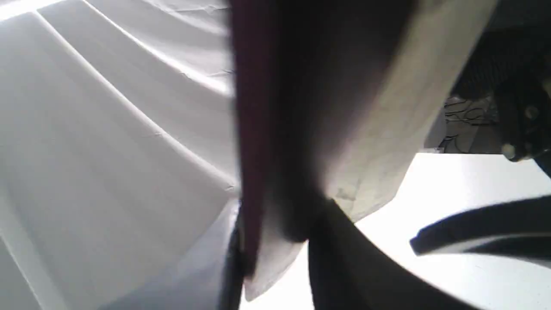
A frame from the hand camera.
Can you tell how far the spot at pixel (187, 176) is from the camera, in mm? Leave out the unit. 1320
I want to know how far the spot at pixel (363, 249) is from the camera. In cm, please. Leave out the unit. 8.8
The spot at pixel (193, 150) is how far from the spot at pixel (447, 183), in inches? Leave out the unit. 37.0
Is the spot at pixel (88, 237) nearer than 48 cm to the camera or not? No
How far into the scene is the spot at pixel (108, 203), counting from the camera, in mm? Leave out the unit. 1116
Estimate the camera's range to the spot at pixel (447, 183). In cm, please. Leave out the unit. 57.8
